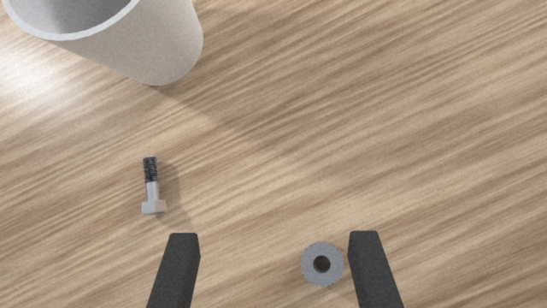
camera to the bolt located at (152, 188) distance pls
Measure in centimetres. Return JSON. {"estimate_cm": 20.8}
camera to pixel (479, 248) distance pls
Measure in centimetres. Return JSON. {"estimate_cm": 18.3}
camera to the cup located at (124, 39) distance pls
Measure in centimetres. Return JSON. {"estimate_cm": 16.4}
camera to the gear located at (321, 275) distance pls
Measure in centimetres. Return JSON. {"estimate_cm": 17.7}
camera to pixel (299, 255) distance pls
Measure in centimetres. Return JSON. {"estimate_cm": 19.7}
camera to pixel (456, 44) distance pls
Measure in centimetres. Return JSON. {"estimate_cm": 20.5}
